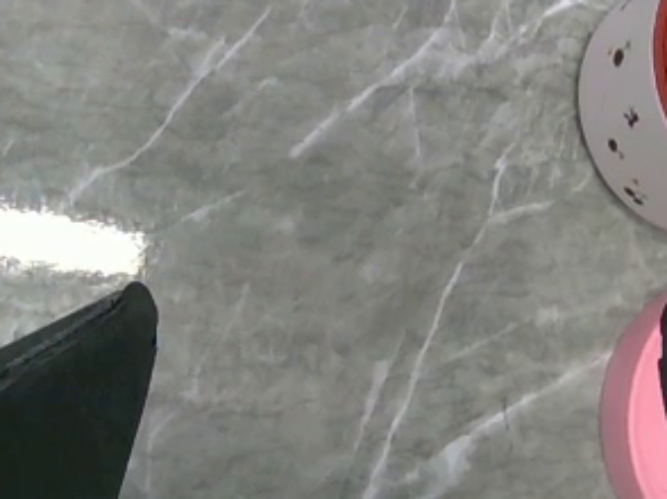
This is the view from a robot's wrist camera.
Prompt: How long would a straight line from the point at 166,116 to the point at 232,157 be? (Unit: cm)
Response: 2.7 cm

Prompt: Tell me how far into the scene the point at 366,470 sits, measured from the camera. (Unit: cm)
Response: 33.2 cm

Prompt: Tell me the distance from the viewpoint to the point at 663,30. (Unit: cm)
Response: 30.3 cm

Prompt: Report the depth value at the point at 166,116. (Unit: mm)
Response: 326 mm

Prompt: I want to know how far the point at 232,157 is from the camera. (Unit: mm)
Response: 331 mm

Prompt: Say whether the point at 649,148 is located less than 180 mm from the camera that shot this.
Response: no

